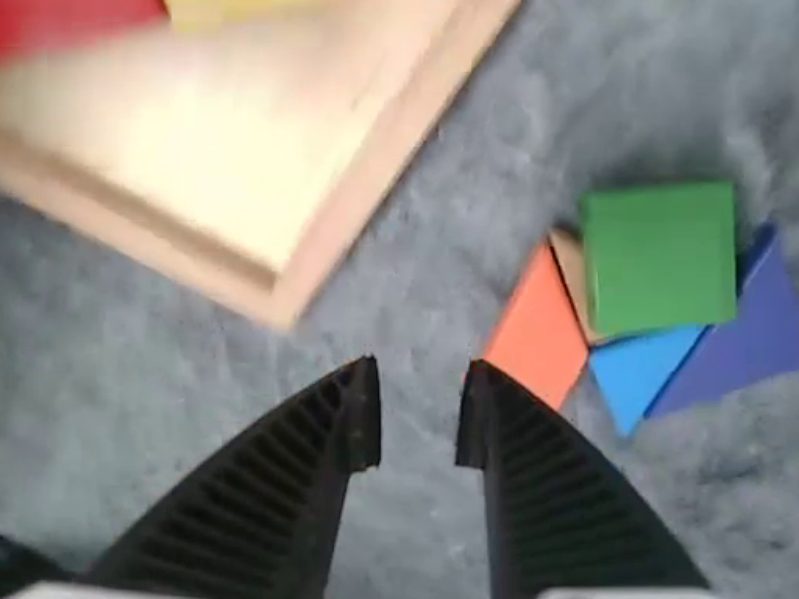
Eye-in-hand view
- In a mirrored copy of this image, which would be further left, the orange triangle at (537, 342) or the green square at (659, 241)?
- The green square
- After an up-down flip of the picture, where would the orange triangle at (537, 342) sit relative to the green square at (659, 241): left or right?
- Left
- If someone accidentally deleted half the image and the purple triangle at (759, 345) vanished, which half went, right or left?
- Right
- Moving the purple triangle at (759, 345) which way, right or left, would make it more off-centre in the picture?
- Right
